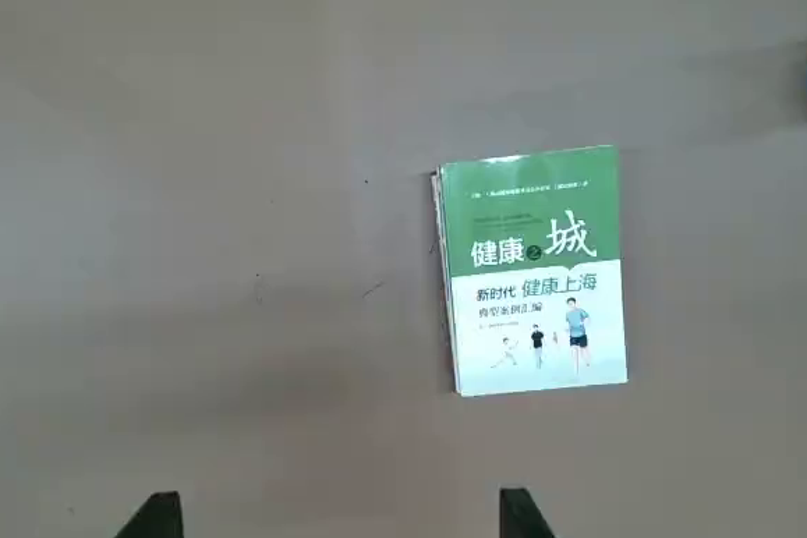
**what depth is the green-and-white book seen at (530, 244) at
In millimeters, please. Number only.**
539

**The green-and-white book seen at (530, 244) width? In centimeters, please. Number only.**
17.6

